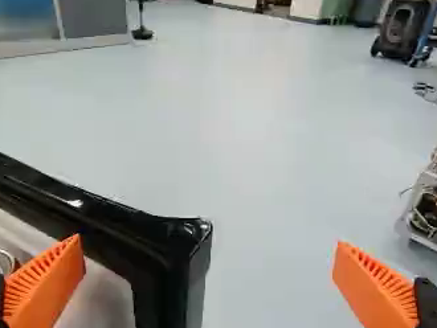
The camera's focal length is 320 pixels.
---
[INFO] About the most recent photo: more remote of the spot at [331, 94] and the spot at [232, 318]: The spot at [331, 94]
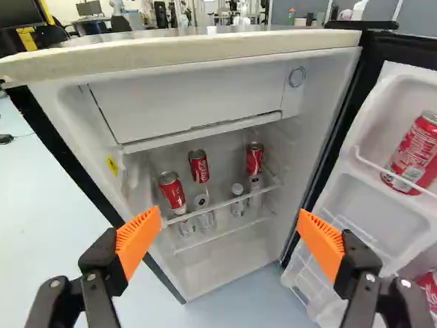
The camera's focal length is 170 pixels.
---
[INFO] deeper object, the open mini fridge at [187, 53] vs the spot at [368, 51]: The spot at [368, 51]
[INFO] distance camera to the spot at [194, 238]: 63cm
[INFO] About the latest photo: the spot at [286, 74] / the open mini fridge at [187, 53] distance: 23cm
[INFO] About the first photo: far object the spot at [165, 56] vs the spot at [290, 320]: The spot at [165, 56]
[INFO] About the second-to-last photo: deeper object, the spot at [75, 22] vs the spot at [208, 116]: The spot at [75, 22]
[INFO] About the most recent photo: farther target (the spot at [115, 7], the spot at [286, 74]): The spot at [115, 7]
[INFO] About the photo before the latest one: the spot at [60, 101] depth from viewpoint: 244cm
